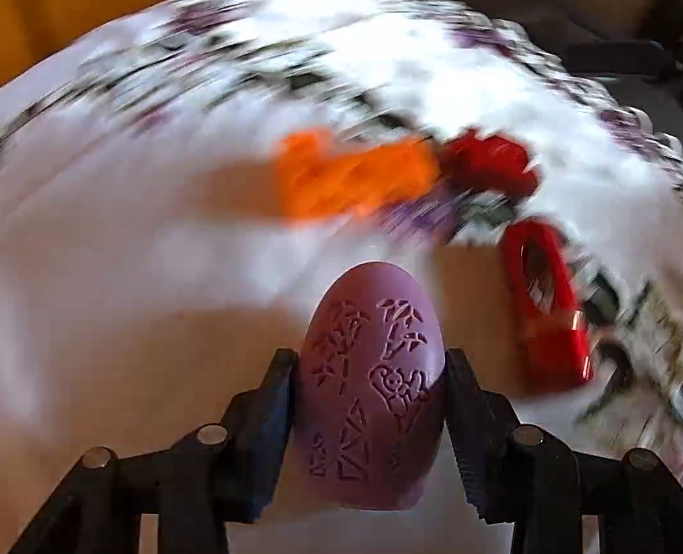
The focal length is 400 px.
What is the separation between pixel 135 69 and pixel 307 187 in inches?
6.94

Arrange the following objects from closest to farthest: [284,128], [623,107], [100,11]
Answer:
[284,128], [623,107], [100,11]

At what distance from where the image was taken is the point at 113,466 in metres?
0.066

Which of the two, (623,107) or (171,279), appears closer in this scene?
(171,279)

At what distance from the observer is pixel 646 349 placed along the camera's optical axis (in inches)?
5.40

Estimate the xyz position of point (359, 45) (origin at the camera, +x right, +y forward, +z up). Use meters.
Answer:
(0.010, 0.241, 0.159)

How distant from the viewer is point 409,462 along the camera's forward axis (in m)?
0.090

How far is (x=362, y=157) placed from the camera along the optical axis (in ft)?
0.515

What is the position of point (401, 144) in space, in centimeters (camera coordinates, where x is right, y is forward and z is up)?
(2.5, 16.0, 5.6)

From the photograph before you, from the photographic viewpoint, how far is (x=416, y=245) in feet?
0.531

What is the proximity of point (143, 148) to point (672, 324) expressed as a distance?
0.282m

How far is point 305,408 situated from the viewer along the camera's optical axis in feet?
0.330

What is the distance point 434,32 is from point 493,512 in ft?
1.021

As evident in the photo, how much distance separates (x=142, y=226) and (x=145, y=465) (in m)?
0.116

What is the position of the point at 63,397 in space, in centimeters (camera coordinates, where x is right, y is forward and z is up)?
(-10.5, 11.8, -4.6)

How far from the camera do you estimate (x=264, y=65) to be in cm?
22.2

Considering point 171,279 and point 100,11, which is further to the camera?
point 100,11

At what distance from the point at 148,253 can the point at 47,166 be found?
101 mm

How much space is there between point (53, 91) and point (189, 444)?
0.903 feet

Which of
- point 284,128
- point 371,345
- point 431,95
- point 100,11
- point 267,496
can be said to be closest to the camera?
point 267,496

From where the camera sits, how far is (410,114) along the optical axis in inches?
8.13

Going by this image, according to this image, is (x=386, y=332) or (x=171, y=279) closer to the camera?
(x=386, y=332)

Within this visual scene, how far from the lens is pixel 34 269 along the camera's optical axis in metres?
0.142
